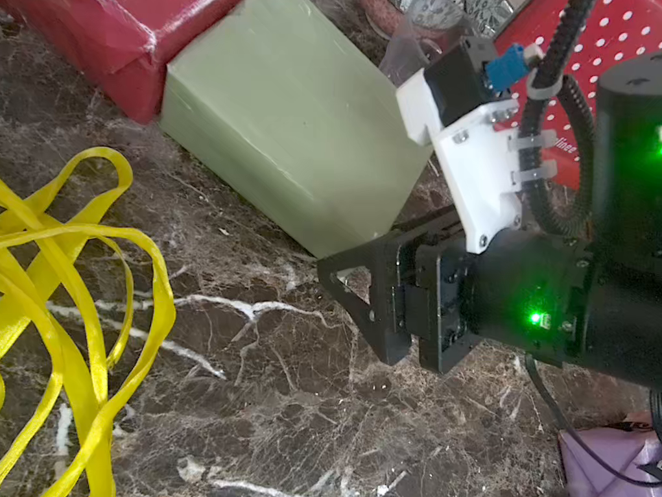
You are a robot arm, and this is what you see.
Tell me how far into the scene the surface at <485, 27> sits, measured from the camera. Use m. 0.426 meters.
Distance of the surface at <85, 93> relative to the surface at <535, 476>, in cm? 46.2 centimeters.
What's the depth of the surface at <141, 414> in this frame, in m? 0.262 meters.
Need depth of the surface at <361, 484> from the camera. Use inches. 12.0 inches.
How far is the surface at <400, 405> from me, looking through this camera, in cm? 33.9 centimeters.
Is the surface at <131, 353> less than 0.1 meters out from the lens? No.
